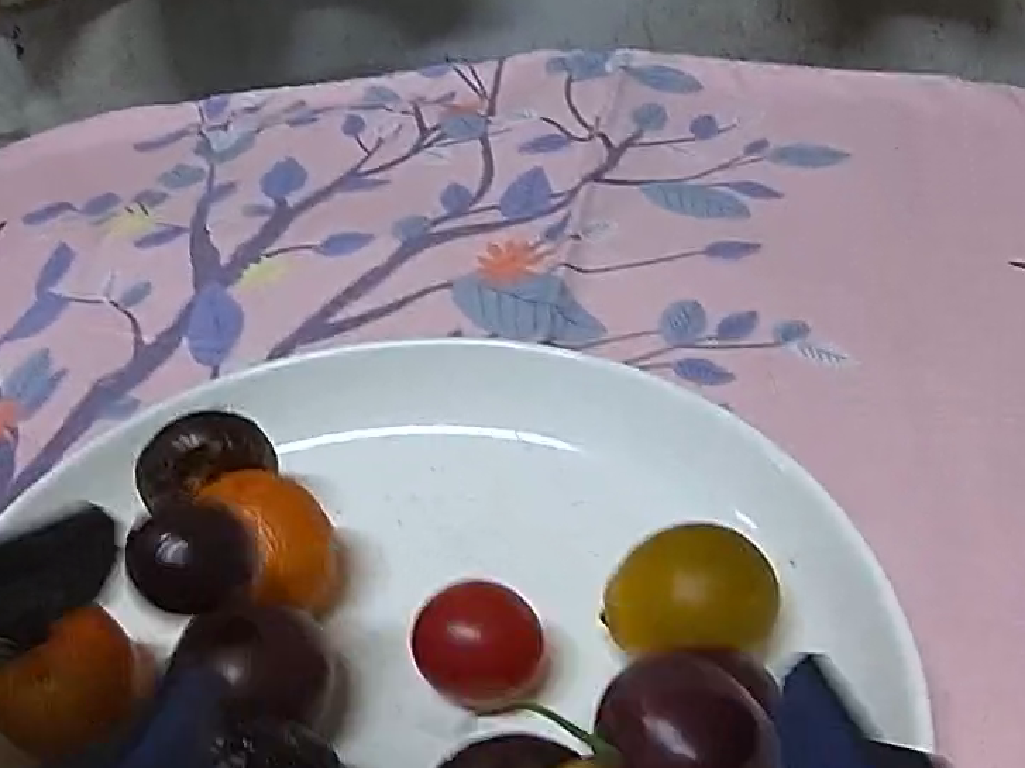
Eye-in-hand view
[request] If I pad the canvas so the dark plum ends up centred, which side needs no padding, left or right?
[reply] left
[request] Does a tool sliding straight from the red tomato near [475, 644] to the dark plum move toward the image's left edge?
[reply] no
